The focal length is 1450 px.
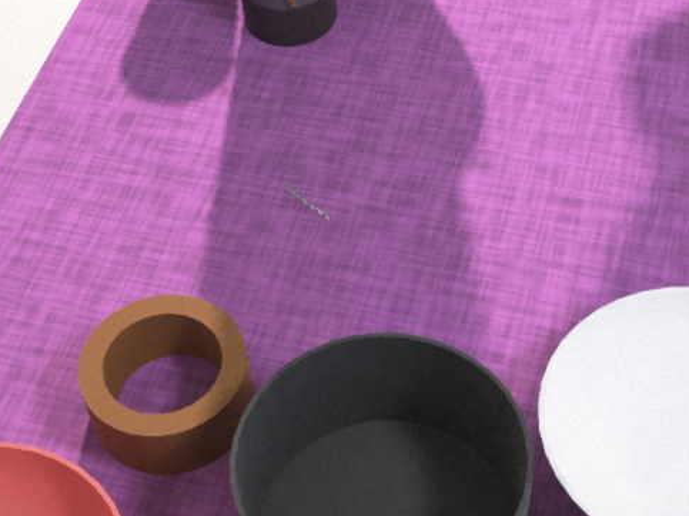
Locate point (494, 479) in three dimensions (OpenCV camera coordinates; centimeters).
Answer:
(9.3, 13.8, 90.0)

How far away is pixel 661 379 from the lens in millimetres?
932

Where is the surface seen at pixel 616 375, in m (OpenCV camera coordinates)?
(0.175, 0.076, 0.926)

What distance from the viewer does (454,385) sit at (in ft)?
2.877

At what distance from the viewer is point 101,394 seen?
0.904m

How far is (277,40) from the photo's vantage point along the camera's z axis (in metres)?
1.149

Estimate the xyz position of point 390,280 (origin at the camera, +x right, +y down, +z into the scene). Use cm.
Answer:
(3.2, 1.5, 100.5)

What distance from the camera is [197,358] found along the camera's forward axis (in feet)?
3.196

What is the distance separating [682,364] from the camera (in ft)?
3.058

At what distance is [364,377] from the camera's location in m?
0.892

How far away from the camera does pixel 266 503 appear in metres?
0.900

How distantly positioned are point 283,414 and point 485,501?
0.137 m

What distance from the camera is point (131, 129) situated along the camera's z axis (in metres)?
1.107
